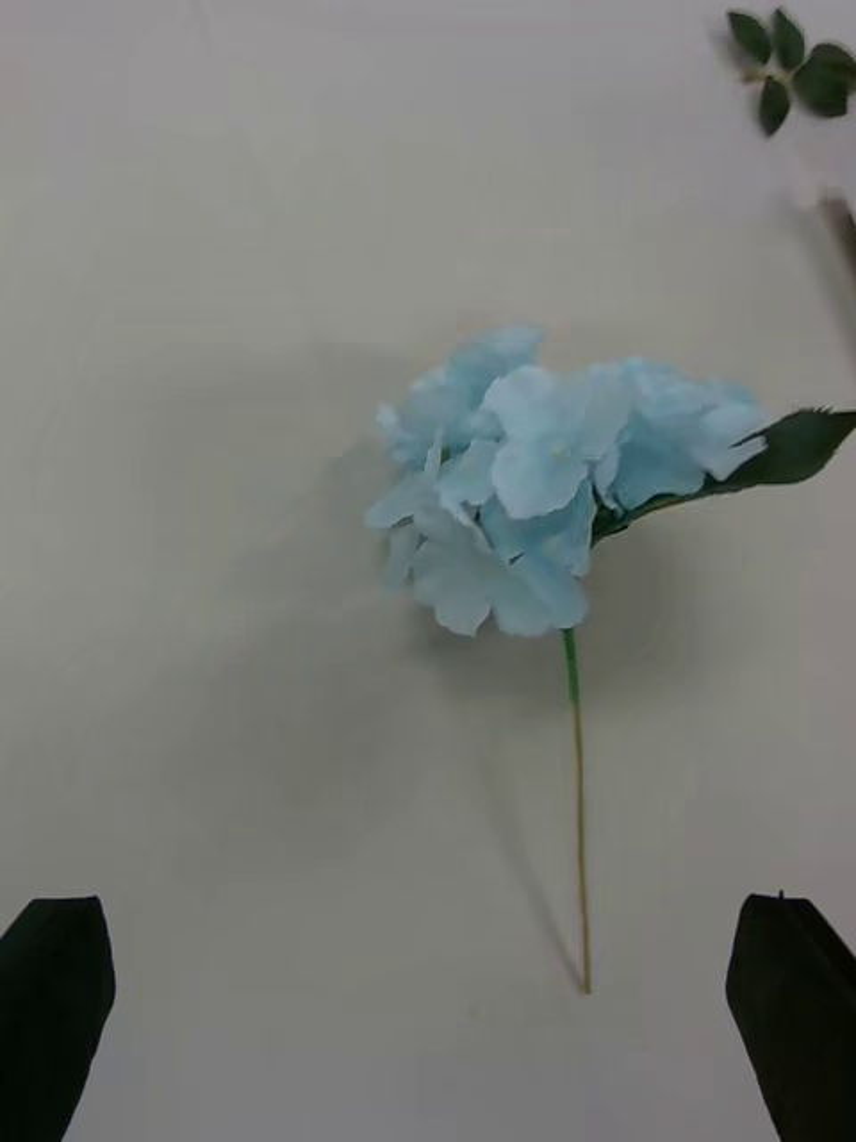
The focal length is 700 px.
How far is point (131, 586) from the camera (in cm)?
28.6
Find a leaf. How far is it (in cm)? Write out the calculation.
Location: (753, 38)
Opposite edges: (728, 12), (770, 54)
Size in pixels = √((770 − 728)² + (54 − 12)²) = 59 px
True size ≈ 4.2 cm
Distance = focal length × true size / size in pixels = 700 × 4.2 / 59 = 49.8 cm
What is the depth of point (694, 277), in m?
0.440
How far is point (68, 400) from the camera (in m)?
0.294
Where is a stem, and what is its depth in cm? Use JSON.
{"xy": [578, 762], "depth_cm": 33.8}
